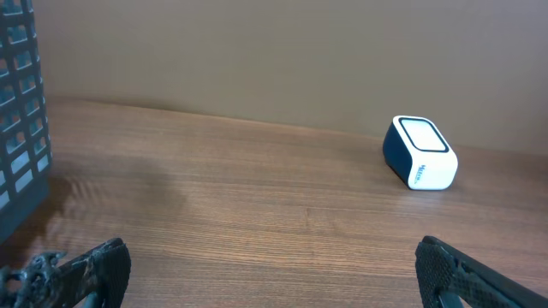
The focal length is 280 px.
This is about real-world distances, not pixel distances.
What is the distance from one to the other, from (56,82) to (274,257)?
0.598 m

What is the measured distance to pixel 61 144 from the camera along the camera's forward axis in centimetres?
43.8

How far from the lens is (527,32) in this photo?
0.538 meters

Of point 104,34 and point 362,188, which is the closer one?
point 362,188

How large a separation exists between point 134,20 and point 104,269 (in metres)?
0.572

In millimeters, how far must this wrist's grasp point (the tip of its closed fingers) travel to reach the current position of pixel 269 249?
233

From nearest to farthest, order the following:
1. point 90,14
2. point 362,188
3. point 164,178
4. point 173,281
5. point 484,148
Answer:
point 173,281
point 164,178
point 362,188
point 90,14
point 484,148

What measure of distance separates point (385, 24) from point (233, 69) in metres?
0.311

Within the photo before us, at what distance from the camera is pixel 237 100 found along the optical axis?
60.6 cm

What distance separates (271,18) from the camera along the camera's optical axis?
20.59 inches

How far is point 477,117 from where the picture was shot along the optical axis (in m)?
0.633

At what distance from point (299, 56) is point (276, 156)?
216 mm

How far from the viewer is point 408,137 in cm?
47.4

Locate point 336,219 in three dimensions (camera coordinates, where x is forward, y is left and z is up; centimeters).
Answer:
(37.5, -8.2, -8.7)

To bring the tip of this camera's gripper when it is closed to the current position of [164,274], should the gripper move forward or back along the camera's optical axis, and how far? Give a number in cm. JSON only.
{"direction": "forward", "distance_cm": 17.5}

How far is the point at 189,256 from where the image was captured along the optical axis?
0.960 ft

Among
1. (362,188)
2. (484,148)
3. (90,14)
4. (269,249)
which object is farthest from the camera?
(484,148)

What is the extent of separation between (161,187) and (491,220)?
0.496 metres

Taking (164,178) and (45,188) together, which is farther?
(164,178)

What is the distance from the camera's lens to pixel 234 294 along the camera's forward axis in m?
0.263

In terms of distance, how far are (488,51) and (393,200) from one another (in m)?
0.395

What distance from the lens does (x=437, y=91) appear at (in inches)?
23.59

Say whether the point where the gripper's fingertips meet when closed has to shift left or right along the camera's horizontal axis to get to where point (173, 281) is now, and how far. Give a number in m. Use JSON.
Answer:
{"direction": "left", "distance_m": 0.097}

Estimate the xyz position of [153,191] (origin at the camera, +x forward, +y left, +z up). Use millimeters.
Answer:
(374, 164, -49)

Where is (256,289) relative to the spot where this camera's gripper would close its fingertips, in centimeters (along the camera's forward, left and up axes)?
(17.6, 1.7, -9.8)

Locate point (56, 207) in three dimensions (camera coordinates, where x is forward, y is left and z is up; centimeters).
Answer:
(32.4, 25.8, -6.2)

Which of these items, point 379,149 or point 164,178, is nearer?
point 164,178
